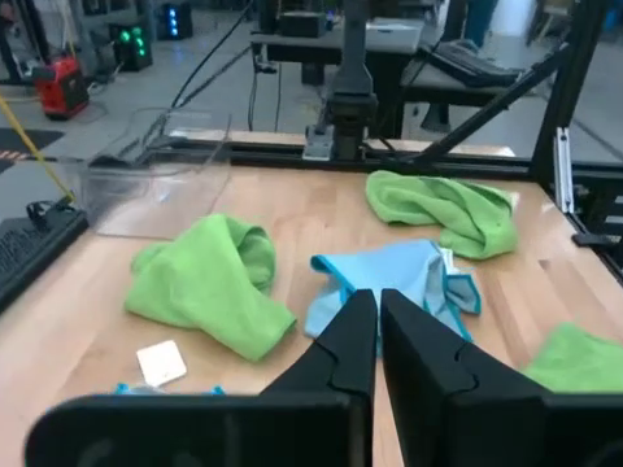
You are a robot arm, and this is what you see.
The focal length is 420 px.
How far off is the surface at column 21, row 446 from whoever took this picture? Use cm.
33.9

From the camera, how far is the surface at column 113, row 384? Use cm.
38.7

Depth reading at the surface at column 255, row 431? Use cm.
3.6

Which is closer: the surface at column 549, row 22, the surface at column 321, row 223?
surface at column 321, row 223

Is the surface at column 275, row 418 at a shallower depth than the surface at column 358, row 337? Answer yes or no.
yes

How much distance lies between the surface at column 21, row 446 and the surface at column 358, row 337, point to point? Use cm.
38.2

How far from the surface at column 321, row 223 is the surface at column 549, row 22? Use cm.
556.4

